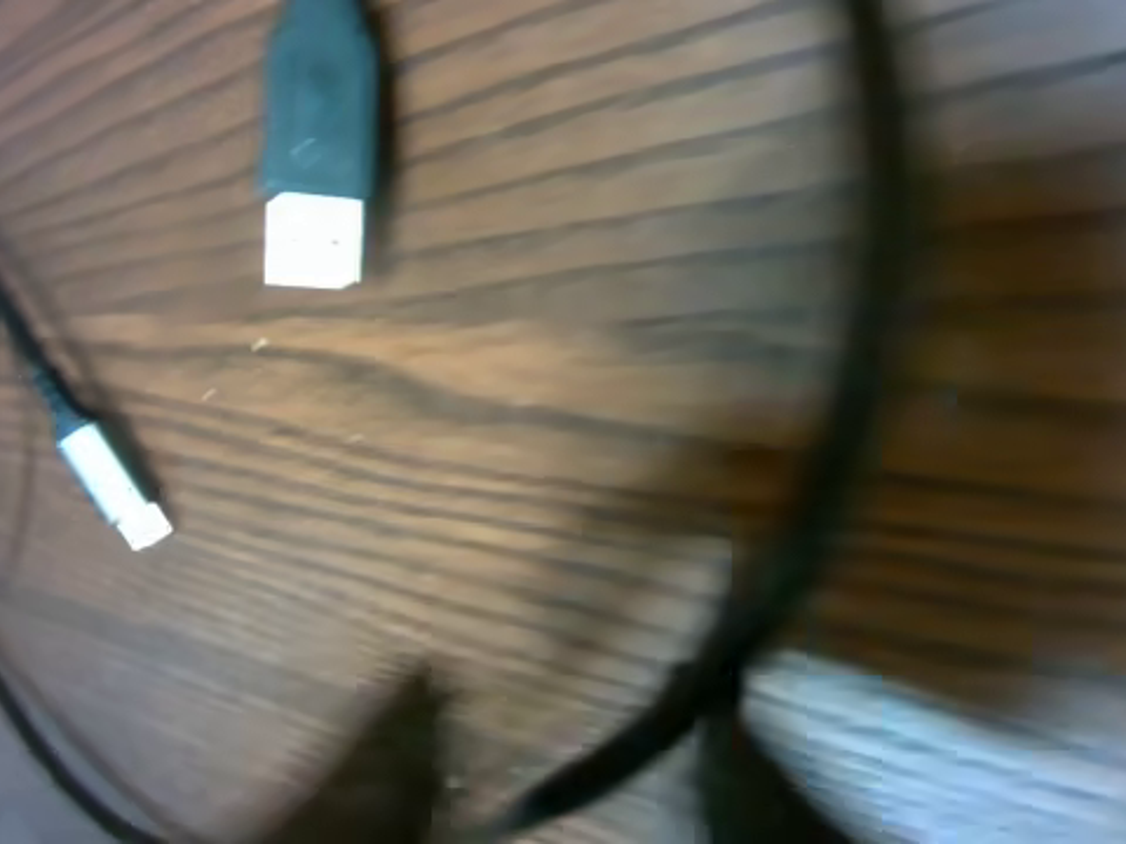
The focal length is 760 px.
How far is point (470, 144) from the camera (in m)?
0.110
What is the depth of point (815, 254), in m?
0.091
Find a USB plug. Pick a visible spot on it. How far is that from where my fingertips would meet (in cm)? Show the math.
Where the fingertips would meet: pixel (573, 697), depth ≈ 9.5 cm
USB plug: pixel (317, 162), depth ≈ 10.9 cm
Ahead = object depth − fingertip depth = 10.9 − 9.5 = 1.4 cm
Right of the fingertips ≈ -3.7 cm
Down from the fingertips ≈ -7.2 cm
Total distance = √(ahead² + right² + down²) = √(1.4² + (-3.7)² + (-7.2)²) = 8.2 cm
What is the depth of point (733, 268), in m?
0.096
